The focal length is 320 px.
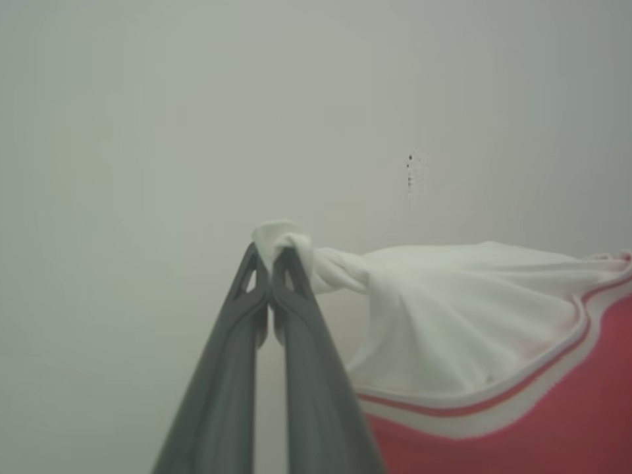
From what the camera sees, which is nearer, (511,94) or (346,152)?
(346,152)

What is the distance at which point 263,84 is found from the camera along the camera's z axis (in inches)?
17.23

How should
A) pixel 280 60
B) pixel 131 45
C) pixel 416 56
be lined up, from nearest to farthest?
pixel 131 45, pixel 280 60, pixel 416 56

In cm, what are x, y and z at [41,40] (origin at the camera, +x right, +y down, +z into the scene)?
(-32.9, -23.8, 33.8)

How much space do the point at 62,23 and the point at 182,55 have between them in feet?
0.478

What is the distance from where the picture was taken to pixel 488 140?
57.5 cm

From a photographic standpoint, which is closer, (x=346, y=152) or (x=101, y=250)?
(x=101, y=250)

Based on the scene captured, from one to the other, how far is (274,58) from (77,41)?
0.250 m

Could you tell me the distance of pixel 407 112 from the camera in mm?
525

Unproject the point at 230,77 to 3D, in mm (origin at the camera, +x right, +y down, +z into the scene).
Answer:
(-115, -218, 423)

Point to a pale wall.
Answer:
[58, 132]

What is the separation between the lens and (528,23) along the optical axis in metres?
0.549

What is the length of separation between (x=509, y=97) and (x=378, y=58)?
247 millimetres

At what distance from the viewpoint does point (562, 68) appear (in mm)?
577

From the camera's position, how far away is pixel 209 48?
0.411m

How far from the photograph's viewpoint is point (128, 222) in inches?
15.69

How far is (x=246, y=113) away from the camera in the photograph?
434 mm

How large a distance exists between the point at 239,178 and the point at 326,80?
0.623 ft
